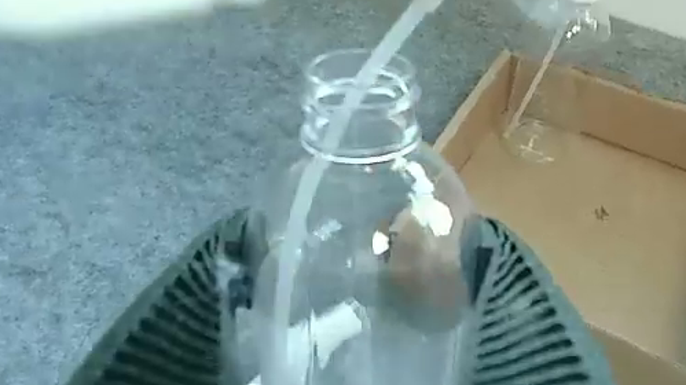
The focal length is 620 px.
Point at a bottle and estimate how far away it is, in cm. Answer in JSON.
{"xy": [381, 301], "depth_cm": 10.8}
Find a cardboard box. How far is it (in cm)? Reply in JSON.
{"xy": [652, 217], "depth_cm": 32.4}
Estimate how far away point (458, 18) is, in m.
0.464
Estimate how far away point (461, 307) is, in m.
0.110
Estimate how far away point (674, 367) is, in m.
0.223
